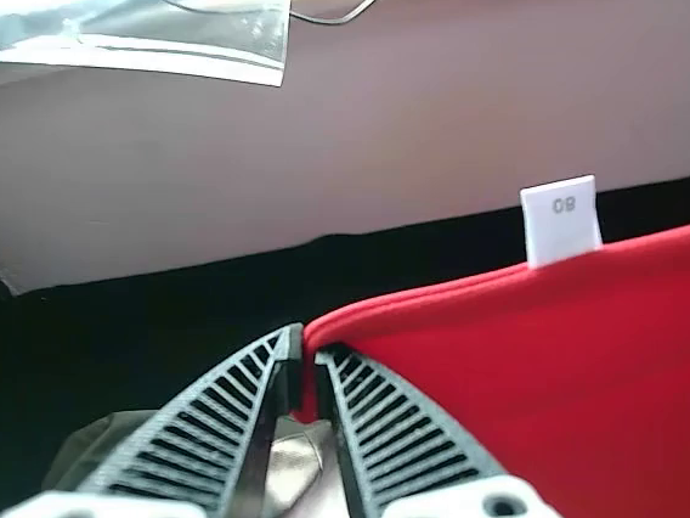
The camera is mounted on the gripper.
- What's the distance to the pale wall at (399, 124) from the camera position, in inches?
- 19 in.
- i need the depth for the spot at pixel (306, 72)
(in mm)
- 446 mm.
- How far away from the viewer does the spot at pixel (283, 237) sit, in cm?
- 58 cm.
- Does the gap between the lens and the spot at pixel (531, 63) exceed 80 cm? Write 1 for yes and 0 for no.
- 0
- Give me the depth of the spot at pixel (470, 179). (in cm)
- 53 cm.
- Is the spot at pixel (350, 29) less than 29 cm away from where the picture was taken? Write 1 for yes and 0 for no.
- 0
